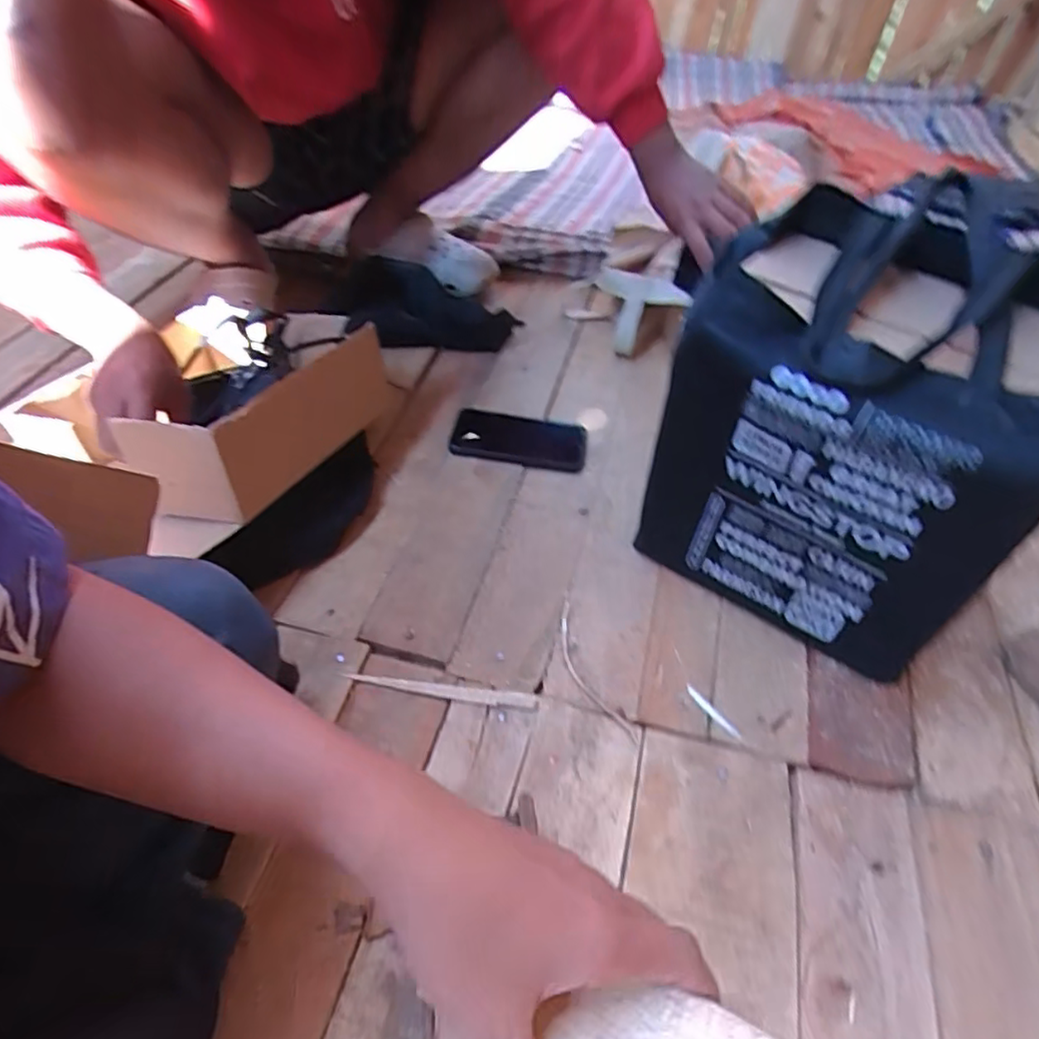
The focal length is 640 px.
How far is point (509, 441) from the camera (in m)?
0.765
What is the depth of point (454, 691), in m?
0.555
